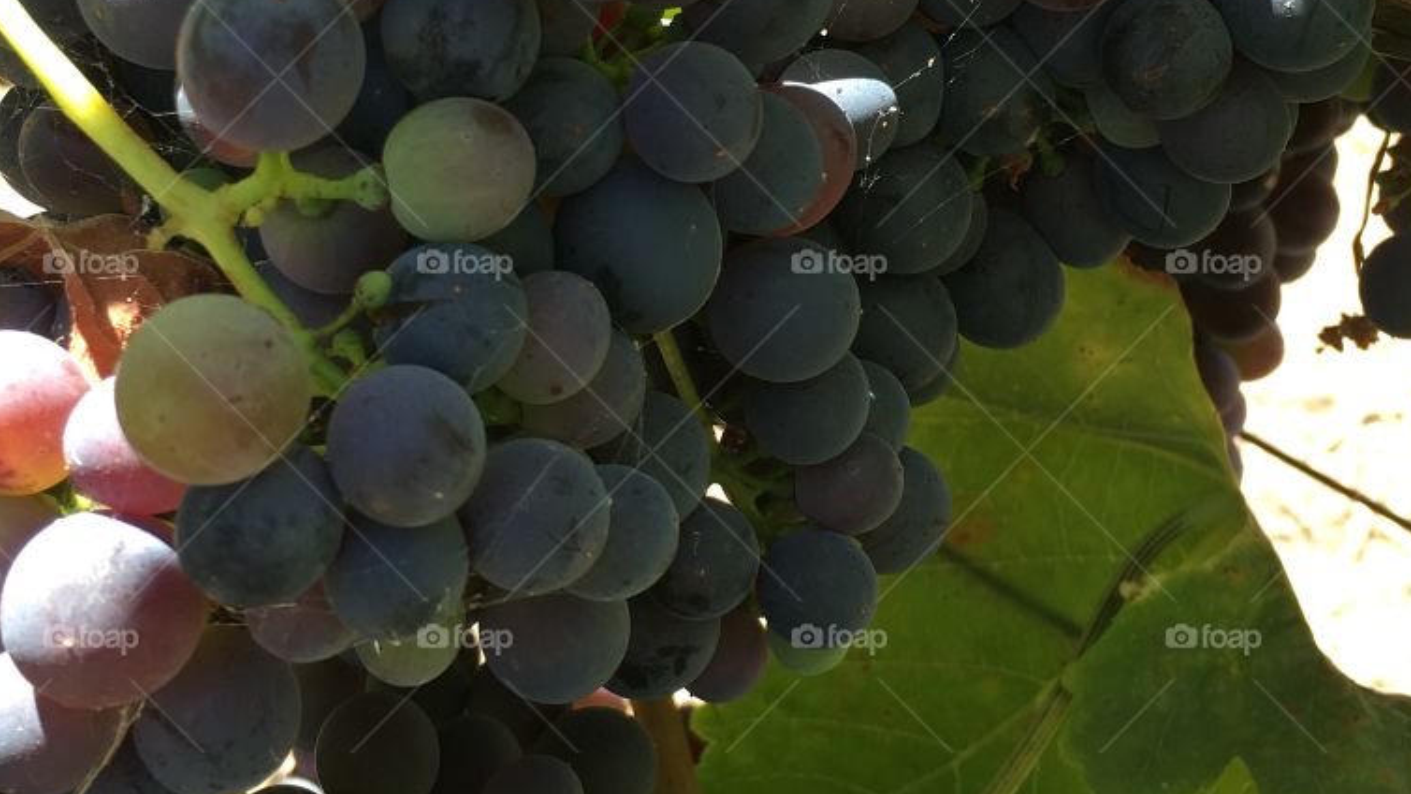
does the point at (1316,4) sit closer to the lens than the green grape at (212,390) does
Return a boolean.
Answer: false
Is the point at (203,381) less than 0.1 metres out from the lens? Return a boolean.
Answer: false
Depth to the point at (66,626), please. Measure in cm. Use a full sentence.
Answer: The point at (66,626) sits 25.9 centimetres from the camera.
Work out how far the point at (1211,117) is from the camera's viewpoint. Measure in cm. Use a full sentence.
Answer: Measured from the camera, the point at (1211,117) is 31.8 centimetres away.
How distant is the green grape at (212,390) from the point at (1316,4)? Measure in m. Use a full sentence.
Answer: The segment joining the point at (1316,4) and the green grape at (212,390) has a length of 0.112 metres.
